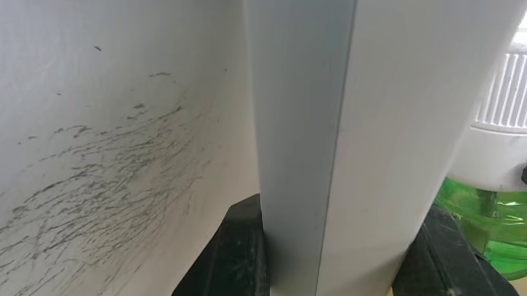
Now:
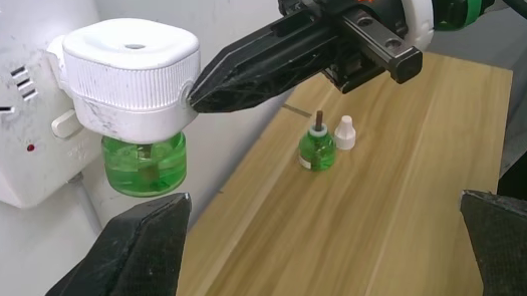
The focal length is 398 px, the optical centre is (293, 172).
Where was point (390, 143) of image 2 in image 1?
hidden
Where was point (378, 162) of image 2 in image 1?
hidden
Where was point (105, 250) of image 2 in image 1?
on the gripper
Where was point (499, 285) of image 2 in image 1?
on the gripper
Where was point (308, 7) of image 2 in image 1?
out of view
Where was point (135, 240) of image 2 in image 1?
on the gripper
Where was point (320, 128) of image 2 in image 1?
hidden
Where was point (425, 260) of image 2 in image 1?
out of view
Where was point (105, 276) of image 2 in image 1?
on the gripper
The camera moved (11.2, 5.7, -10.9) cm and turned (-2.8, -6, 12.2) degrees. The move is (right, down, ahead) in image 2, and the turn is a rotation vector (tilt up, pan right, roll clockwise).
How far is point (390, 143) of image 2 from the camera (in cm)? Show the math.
In image 1: hidden, so can't triangulate
Depth ≈ 50.2 cm
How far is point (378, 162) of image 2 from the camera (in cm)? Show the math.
In image 1: hidden, so can't triangulate
Depth ≈ 48.2 cm
